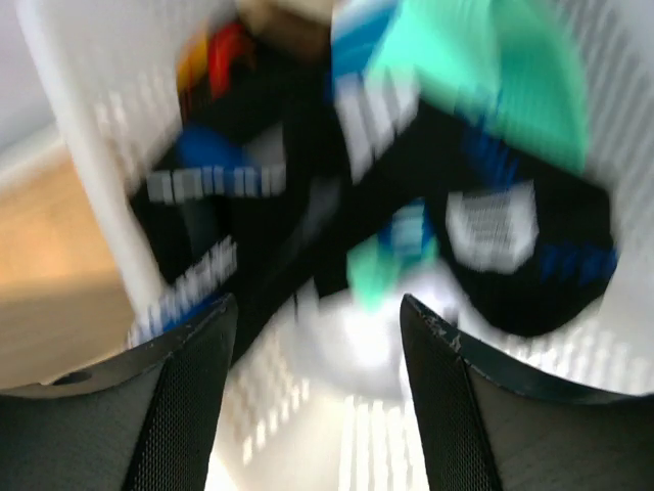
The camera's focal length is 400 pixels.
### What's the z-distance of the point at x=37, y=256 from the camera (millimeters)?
About 334 mm.

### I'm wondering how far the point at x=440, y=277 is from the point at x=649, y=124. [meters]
Roughly 0.117 m.

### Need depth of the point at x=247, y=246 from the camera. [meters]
Looks like 0.213 m.

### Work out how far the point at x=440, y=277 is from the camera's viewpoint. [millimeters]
Looks like 226 mm.

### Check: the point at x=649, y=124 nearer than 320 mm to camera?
Yes

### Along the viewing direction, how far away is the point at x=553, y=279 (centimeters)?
About 21.2 cm.

